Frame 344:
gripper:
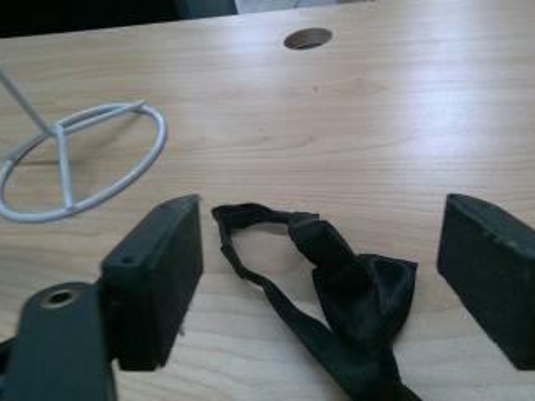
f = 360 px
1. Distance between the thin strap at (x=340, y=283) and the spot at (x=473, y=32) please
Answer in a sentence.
I'd say 277 mm.
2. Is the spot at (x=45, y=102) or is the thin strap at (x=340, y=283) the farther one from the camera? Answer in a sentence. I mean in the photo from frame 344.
It's the spot at (x=45, y=102).
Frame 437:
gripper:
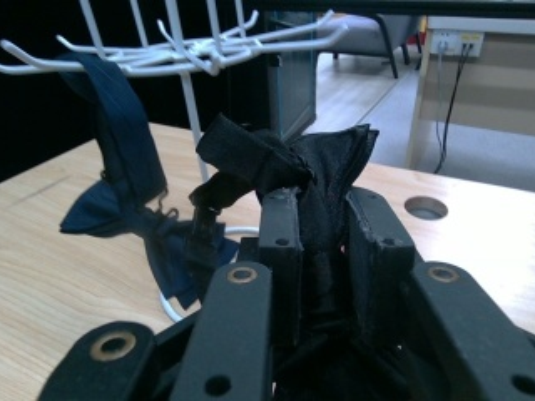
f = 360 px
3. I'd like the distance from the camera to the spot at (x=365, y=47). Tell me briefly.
2875 mm.
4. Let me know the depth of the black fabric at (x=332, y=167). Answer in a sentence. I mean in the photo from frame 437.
That's 107 mm.
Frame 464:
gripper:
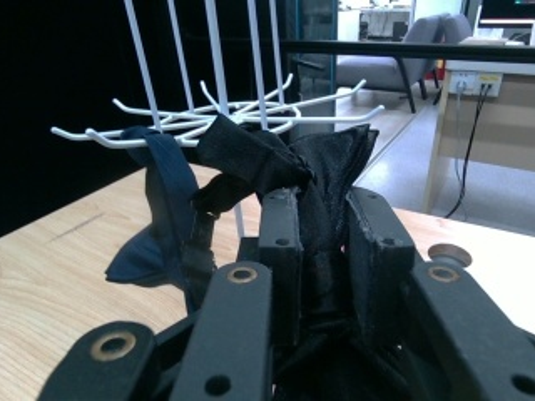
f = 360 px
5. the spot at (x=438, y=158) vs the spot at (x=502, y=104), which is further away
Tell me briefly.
Looks like the spot at (x=438, y=158).
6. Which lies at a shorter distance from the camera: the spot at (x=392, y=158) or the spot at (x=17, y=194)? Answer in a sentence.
The spot at (x=17, y=194) is closer.
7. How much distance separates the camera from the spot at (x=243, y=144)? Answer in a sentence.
That's 110 mm.
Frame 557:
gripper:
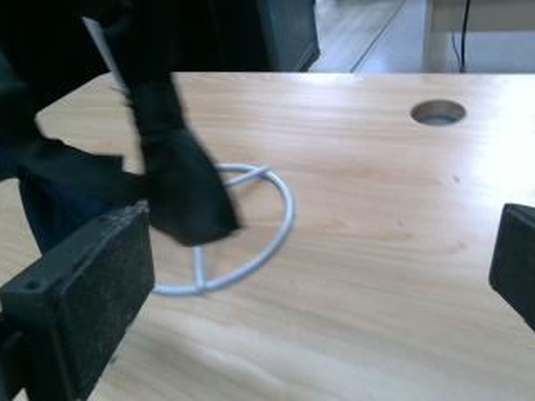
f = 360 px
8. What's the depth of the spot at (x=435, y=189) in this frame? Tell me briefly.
Roughly 260 mm.
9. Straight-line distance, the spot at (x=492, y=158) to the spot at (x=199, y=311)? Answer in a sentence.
The distance is about 244 mm.
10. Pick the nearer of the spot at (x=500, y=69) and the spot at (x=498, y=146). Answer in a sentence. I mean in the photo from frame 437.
It's the spot at (x=500, y=69).
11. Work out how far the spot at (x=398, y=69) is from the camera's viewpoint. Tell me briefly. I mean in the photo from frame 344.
Depth: 287 mm.
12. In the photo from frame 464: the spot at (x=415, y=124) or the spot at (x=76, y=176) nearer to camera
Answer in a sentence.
That would be the spot at (x=76, y=176).
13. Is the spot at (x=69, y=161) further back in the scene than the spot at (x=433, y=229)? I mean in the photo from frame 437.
Yep.
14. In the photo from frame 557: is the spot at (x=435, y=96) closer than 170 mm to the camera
Nope.
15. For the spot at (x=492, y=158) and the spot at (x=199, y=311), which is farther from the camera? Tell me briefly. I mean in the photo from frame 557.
Looks like the spot at (x=492, y=158).
